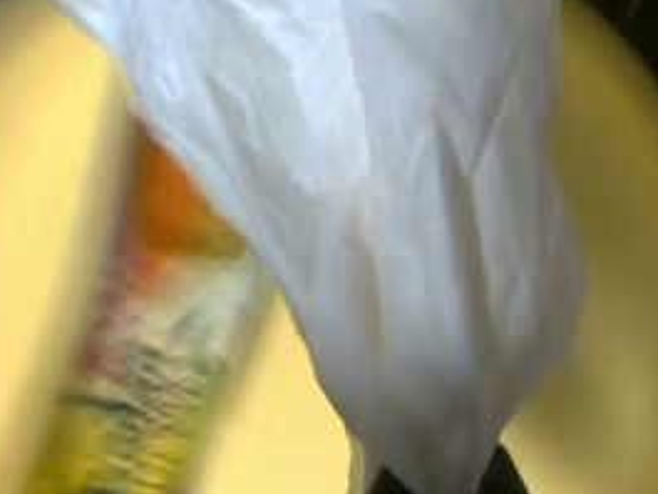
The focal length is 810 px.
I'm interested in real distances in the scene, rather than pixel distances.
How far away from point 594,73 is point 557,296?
0.105 meters

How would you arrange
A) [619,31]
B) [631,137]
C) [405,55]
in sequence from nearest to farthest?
[405,55] → [631,137] → [619,31]

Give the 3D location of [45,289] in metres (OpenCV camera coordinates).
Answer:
(-0.066, 0.010, 0.201)

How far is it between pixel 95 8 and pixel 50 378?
128 millimetres

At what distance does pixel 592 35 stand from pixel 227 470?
5.12 inches

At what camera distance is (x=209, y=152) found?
88 millimetres

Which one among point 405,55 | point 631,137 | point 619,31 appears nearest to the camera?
point 405,55

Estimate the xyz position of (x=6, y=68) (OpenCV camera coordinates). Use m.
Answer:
(-0.074, -0.042, 0.197)

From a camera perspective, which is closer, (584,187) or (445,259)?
(445,259)

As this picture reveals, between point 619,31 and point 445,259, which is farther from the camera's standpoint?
point 619,31

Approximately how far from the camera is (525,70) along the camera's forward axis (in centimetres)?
8.1

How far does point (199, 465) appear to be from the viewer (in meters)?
0.189

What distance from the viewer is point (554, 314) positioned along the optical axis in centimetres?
8.4

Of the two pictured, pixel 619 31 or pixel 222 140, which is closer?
pixel 222 140

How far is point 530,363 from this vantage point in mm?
85

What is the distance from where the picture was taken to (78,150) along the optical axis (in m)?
0.205

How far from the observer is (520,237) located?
0.082 m

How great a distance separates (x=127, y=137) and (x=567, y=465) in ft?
0.423

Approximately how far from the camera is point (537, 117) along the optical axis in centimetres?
8.3

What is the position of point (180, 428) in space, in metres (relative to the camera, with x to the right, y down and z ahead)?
(-0.033, 0.041, 0.190)

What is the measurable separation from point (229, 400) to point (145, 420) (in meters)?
0.019

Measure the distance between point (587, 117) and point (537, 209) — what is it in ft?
0.328

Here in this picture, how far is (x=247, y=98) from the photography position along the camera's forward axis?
0.085 m
